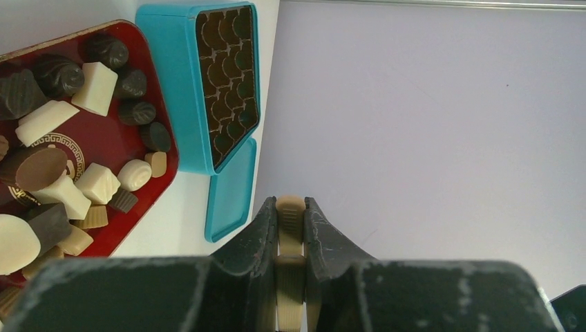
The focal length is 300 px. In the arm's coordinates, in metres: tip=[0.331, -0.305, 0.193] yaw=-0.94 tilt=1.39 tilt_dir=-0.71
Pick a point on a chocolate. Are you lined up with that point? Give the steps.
Chocolate: at (33, 167)
Spot straight below the gripper: (24, 167)
Offset right in the image ≈ 0.004 m
Offset up in the image ≈ -0.003 m
Image right, in the arm's axes = (cos(yaw), sin(yaw)) = (cos(-0.94), sin(-0.94)) = (0.590, -0.808)
Image up, in the arm's axes = (-sin(yaw), cos(yaw)) = (0.808, 0.590)
Move = offset right · image right + offset up · image up = 0.004 · (0.590, -0.808) + (-0.003) · (0.808, 0.590) = (0.000, -0.005) m
New position = tip + move = (0.331, -0.305) + (0.000, -0.005) = (0.331, -0.310) m
Distance to move = √(0.000² + (-0.005)²) = 0.005 m
Lined up (within 0.02 m)? 0.005 < 0.02, so yes
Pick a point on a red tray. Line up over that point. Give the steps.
Red tray: at (96, 140)
Spot straight below the gripper: (24, 167)
Offset right in the image ≈ 0.067 m
Offset up in the image ≈ -0.024 m (as if seen from straight overhead; perspective puts the point's pixel above the landing spot)
Image right, in the arm's axes = (cos(yaw), sin(yaw)) = (cos(-0.94), sin(-0.94)) = (0.590, -0.808)
Image up, in the arm's axes = (-sin(yaw), cos(yaw)) = (0.808, 0.590)
Move = offset right · image right + offset up · image up = 0.067 · (0.590, -0.808) + (-0.024) · (0.808, 0.590) = (0.020, -0.068) m
New position = tip + move = (0.331, -0.305) + (0.020, -0.068) = (0.351, -0.373) m
Distance to move = √(0.020² + (-0.068)²) = 0.071 m
Lined up before the move (within 0.02 m)? 0.071 ≥ 0.02, so no
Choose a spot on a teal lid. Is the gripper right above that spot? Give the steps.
Teal lid: at (231, 185)
Spot straight below the gripper: (24, 167)
Offset right in the image ≈ 0.285 m
Offset up in the image ≈ -0.260 m
Image right, in the arm's axes = (cos(yaw), sin(yaw)) = (cos(-0.94), sin(-0.94)) = (0.590, -0.808)
Image up, in the arm's axes = (-sin(yaw), cos(yaw)) = (0.808, 0.590)
Move = offset right · image right + offset up · image up = 0.285 · (0.590, -0.808) + (-0.260) · (0.808, 0.590) = (-0.042, -0.384) m
New position = tip + move = (0.331, -0.305) + (-0.042, -0.384) = (0.289, -0.689) m
Distance to move = √((-0.042)² + (-0.384)²) = 0.386 m
Lined up (within 0.02 m)? 0.386 ≥ 0.02, so no
